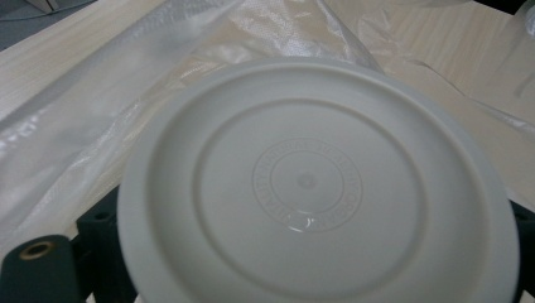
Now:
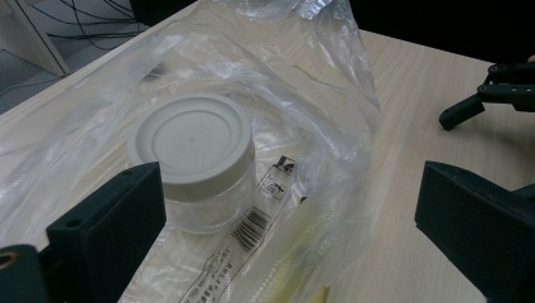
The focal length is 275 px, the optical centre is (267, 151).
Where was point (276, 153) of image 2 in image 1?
hidden
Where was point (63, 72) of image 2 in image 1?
[51, 9]
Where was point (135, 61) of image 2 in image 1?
[160, 36]
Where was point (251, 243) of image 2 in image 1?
out of view
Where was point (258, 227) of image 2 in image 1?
out of view
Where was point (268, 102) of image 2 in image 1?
hidden
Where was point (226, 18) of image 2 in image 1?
out of view
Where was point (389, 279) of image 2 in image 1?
out of view
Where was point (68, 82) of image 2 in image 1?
[43, 42]
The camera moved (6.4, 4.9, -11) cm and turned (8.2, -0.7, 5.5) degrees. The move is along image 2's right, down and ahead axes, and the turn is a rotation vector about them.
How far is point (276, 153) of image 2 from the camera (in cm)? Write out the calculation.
In image 1: hidden, so can't triangulate
Depth ~ 27.2 cm
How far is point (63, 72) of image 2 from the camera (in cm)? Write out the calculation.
In image 1: (51, 9)
Lens distortion: small
Corrected for the turn = (51, 9) rotated by (-8.2, 0.7, -5.5) degrees = (58, 76)
Shift in x = 58 - 63 = -5 px, too small to triangulate
Depth ~ 137.2 cm
